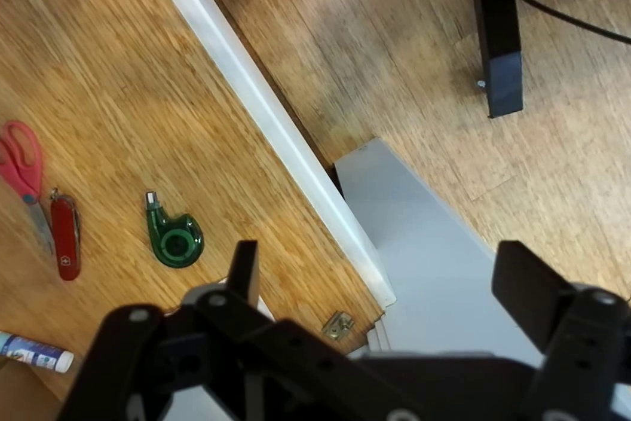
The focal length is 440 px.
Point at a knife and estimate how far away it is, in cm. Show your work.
Location: (66, 239)
Endpoints: (63, 195), (68, 281)
Size in the image = sqrt((68 - 63)^2 + (281 - 195)^2) = 86 px
True size ≈ 9.0 cm
Distance = focal length * true size / size in the image = 440 * 9.0 / 86 = 46.0 cm
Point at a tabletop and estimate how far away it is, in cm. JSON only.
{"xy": [118, 134], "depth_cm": 41.6}
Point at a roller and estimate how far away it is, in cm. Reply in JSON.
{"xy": [177, 244], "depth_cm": 43.4}
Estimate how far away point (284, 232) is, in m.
0.449
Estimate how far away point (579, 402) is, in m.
0.073
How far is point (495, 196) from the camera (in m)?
1.199
